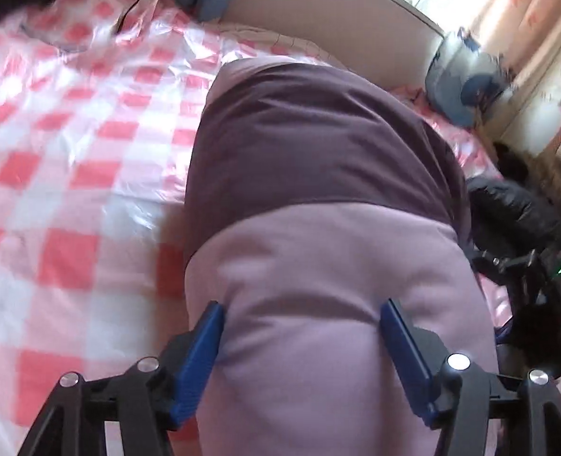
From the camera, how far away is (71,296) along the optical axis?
0.691ft

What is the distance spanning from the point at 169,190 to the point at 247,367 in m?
0.25

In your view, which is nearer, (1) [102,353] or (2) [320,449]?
(2) [320,449]

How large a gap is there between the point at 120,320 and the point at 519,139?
197.9 centimetres

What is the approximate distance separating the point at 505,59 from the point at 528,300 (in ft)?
4.53

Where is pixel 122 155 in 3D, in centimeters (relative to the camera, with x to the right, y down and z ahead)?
(-20.4, -9.3, 33.2)

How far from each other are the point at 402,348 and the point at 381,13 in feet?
4.31

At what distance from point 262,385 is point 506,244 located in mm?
611

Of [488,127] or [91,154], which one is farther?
[488,127]

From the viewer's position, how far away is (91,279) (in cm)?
22.9

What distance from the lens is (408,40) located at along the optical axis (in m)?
1.02

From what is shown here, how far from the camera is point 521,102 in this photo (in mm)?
1204

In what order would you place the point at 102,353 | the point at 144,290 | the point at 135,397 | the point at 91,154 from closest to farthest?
the point at 135,397
the point at 102,353
the point at 144,290
the point at 91,154

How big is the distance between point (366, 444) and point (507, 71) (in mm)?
1650

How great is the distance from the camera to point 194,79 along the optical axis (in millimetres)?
558

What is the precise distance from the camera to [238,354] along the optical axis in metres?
0.11

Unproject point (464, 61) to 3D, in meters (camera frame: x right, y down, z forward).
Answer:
(0.810, -0.765, 0.980)

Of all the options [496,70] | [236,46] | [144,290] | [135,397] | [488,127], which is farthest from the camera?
[488,127]

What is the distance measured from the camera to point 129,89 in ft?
1.53

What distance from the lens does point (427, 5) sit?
946mm

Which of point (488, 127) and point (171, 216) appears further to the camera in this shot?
point (488, 127)

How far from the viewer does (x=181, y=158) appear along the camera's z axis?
34.7 centimetres

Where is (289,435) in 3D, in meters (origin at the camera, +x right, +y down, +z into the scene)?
(0.002, 0.072, 0.085)
